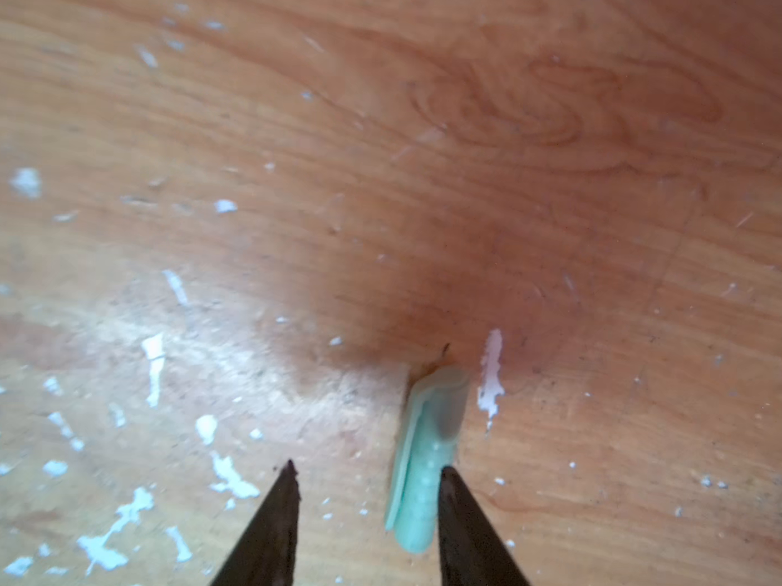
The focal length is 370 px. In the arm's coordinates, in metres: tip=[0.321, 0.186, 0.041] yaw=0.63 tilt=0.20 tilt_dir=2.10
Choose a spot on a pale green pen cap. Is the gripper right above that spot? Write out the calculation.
Pale green pen cap: at (434, 413)
Going straight down, the gripper lands at: (362, 419)
Offset right in the image ≈ 0.022 m
Offset up in the image ≈ 0.005 m
Image right, in the arm's axes = (cos(yaw), sin(yaw)) = (cos(0.63), sin(0.63)) = (0.808, 0.589)
Image up, in the arm's axes = (-sin(yaw), cos(yaw)) = (-0.589, 0.808)
Move = offset right × image right + offset up × image up = 0.022 × (0.808, 0.589) + 0.005 × (-0.589, 0.808) = (0.015, 0.017) m
Target = tip + move = (0.321, 0.186) + (0.015, 0.017) = (0.336, 0.203) m
Distance to move = √(0.015² + 0.017²) = 0.023 m
Lined up (within 0.02 m)? 0.023 ≥ 0.02, so no
